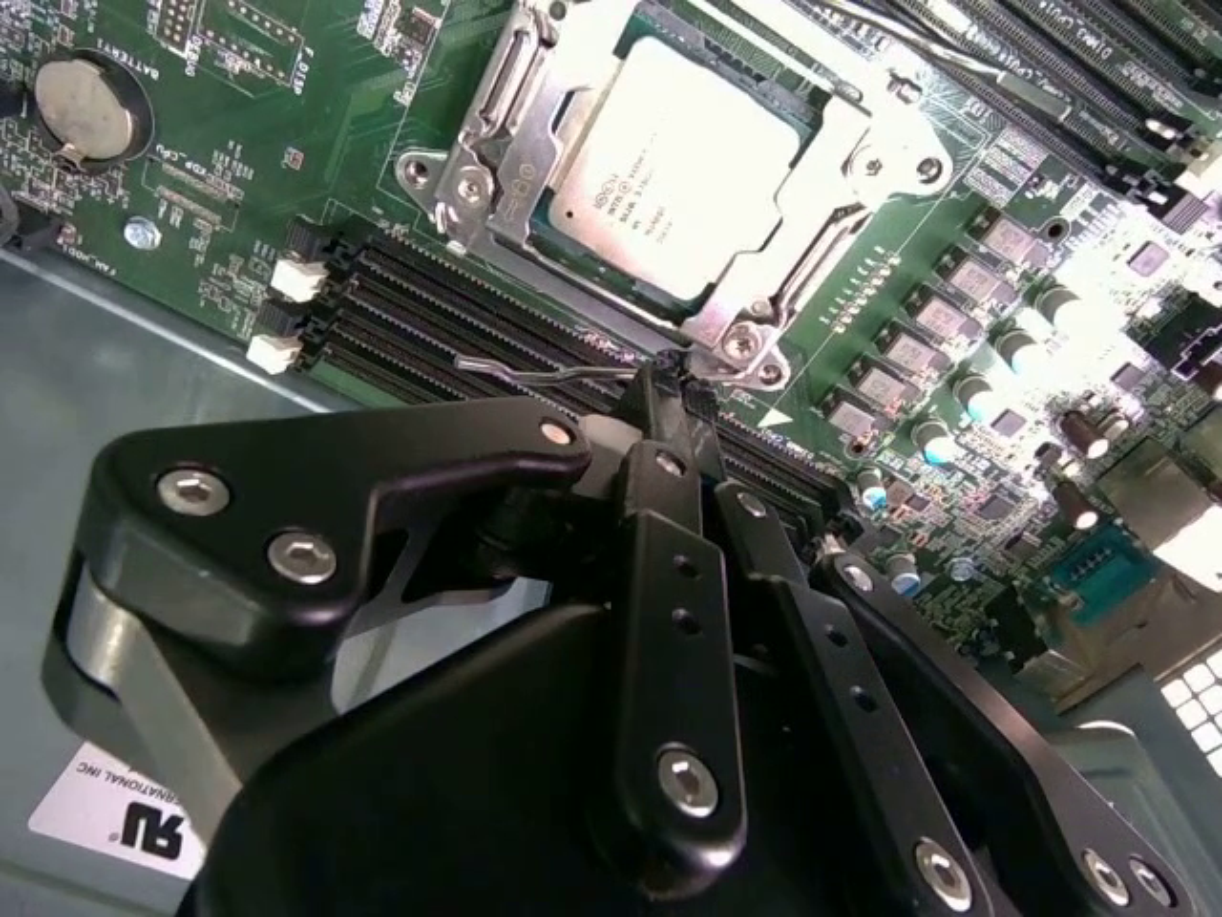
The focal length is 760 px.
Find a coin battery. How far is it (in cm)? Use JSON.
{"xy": [88, 106], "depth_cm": 15.7}
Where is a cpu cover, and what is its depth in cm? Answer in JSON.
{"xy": [499, 94], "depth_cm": 15.0}
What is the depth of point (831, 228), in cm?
16.0
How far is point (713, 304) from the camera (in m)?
0.17
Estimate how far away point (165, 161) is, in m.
0.17
